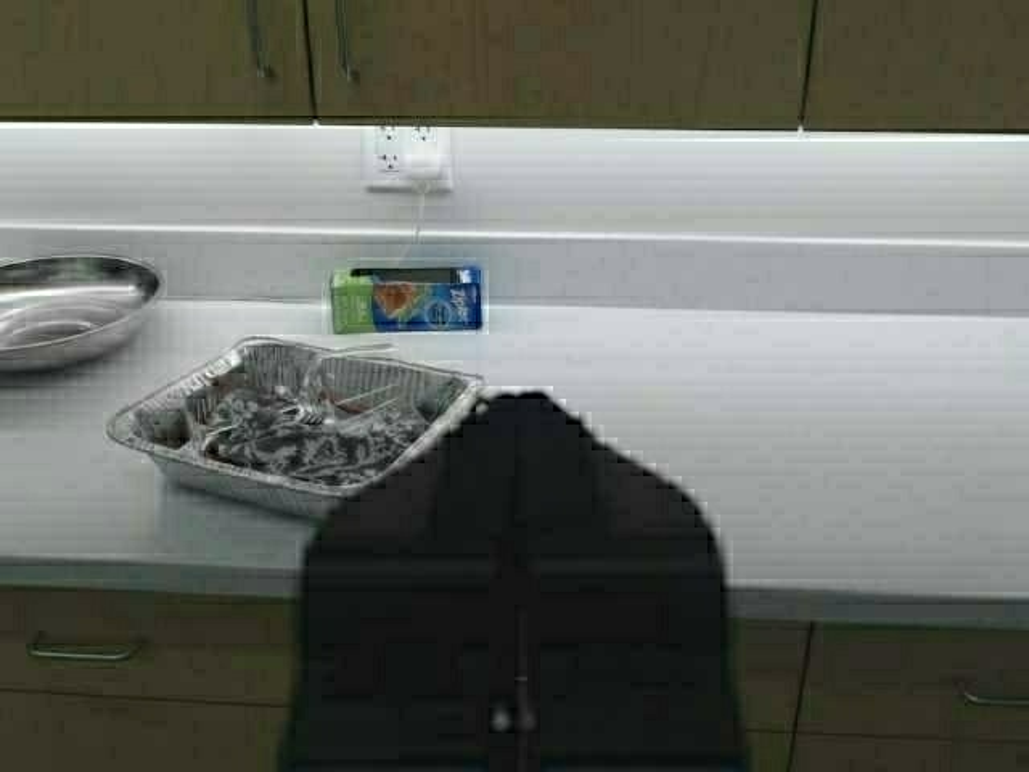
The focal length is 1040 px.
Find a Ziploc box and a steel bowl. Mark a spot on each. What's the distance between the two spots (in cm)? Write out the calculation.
Ziploc box: at (373, 298), depth ≈ 118.7 cm
Steel bowl: at (69, 306), depth ≈ 122.0 cm
Difference in the image plane ≈ 36.6 cm
Depth difference = 122.0 - 118.7 = 3.3 cm
Distance = √(difference in the image plane² + depth difference²) = √(36.6² + 3.3²) = 36.7 cm
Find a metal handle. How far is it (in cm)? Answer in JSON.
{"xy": [44, 652], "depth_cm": 87.0}
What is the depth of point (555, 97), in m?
0.88
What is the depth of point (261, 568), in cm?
80.9
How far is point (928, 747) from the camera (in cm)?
86.8
